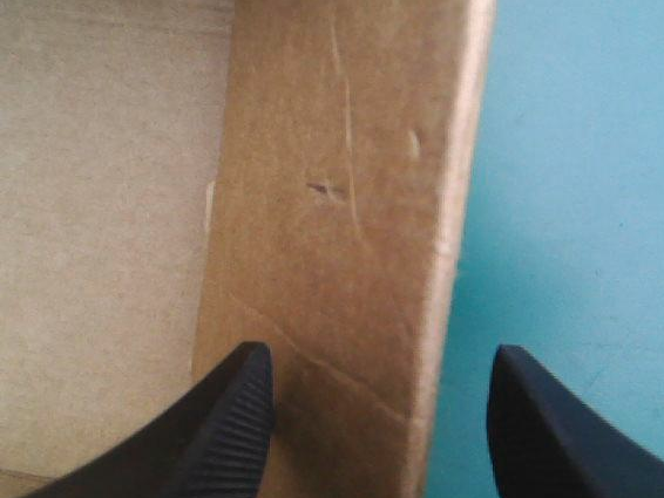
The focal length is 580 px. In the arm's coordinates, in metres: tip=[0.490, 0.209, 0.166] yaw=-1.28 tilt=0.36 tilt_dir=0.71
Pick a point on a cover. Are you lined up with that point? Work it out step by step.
Cover: at (334, 237)
Where the gripper would land: (380, 385)
Offset right in the picture ≈ -0.008 m
Offset up in the picture ≈ 0.032 m
Picture right, in the arm's axes = (cos(yaw), sin(yaw)) = (cos(-1.28), sin(-1.28)) = (0.287, -0.958)
Picture up, in the arm's axes = (-sin(yaw), cos(yaw)) = (0.958, 0.287)
Move = offset right × picture right + offset up × picture up = -0.008 × (0.287, -0.958) + 0.032 × (0.958, 0.287) = (0.028, 0.017) m
Target = tip + move = (0.490, 0.209) + (0.028, 0.017) = (0.518, 0.226) m
Length of the move = √(0.028² + 0.017²) = 0.033 m
Lined up (within 0.02 m)? 0.033 ≥ 0.02, so no
